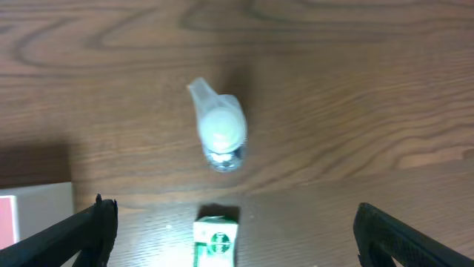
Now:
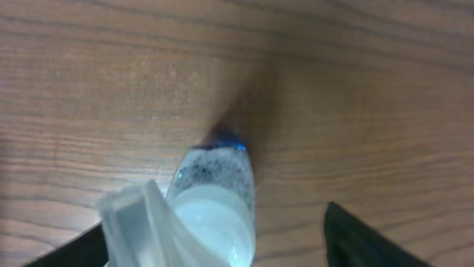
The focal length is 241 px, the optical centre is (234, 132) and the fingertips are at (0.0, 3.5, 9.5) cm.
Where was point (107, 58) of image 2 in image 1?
[140, 79]
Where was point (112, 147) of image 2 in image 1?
[153, 132]
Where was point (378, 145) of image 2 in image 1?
[317, 95]
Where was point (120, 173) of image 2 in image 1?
[162, 148]
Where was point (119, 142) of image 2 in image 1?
[157, 129]
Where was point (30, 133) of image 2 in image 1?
[99, 135]
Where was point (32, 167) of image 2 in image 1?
[104, 157]
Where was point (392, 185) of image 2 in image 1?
[333, 118]
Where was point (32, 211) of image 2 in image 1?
[108, 186]
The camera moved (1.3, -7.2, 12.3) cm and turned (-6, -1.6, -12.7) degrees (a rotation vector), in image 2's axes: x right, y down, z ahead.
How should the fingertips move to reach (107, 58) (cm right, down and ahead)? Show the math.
Match in image 1: (140, 79)
Lens distortion: small
With the camera's turn undone = (140, 79) rotated by (6, 1.6, 12.7) degrees = (162, 33)
Disparity in x = 162 - 107 = 55 px
Pixels from centre = 162 - 234 = -72 px
Depth = (focal length × move right - pixels from centre × move ahead) / disparity = (241 × 1.3 - (-72) × 12.3) / 55 = (313.3 - (-885.6)) / 55 = 1198.9 / 55 = 21.8 cm
Right of the camera ≈ -11.7 cm
Down from the camera ≈ -6.8 cm
Offset = (right, down, depth) - fingertips = (-11.7, -6.8, 21.8) - (0.0, 3.5, 9.5) = (-11.7, -10.3, 12.3) cm
Between the fingers? no
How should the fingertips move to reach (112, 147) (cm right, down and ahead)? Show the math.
Match in image 1: (153, 132)
Lens distortion: small
With the camera's turn undone = (153, 132) rotated by (6, 1.6, 12.7) degrees = (164, 90)
Disparity in y = 90 - 147 = -57 px
Pixels from centre = 90 - 132 = -42 px
Depth = (focal length × move down - pixels from centre × move ahead) / disparity = (241 × (-7.2) - (-42) × 12.3) / (-57) = (-1735.2 - (-516.6)) / (-57) = -1218.6 / (-57) = 21.4 cm
Right of the camera ≈ -11.0 cm
Down from the camera ≈ 1.3 cm
Offset = (right, down, depth) - fingertips = (-11.0, 1.3, 21.4) - (0.0, 3.5, 9.5) = (-11.0, -2.2, 11.9) cm
Between the fingers? no
